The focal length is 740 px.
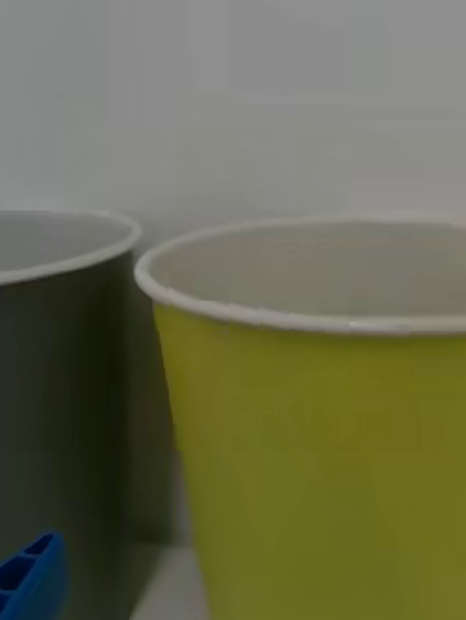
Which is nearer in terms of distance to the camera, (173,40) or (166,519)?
(173,40)

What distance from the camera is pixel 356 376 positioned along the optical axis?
0.23m

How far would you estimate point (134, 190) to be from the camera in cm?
43.4

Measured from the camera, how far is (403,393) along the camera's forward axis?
233mm

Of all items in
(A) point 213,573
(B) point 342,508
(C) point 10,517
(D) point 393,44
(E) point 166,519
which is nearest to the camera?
(B) point 342,508

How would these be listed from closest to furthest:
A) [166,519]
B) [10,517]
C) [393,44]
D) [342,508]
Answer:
[342,508]
[10,517]
[393,44]
[166,519]

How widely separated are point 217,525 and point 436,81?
0.24 m

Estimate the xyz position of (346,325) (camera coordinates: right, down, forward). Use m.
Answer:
(0.035, 0.005, 0.225)

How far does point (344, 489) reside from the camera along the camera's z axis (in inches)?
10.02

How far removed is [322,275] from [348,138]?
0.07 metres

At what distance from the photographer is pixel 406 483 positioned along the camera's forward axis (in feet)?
0.82

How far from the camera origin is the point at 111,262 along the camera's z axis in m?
0.35

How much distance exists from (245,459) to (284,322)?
6.3cm

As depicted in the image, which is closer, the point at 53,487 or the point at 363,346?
the point at 363,346

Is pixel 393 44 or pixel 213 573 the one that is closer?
pixel 213 573

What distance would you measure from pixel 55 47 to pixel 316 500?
0.29m

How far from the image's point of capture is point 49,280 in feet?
1.03

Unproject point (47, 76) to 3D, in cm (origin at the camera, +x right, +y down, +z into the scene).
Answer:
(-10.2, -13.0, 42.8)

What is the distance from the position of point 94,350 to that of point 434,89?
0.21m

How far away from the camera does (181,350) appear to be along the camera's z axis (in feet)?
0.90

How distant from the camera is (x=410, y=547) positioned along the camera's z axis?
0.26 metres

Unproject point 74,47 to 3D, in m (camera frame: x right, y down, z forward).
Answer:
(-0.086, -0.143, 0.418)

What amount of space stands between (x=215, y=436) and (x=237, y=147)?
0.19 metres
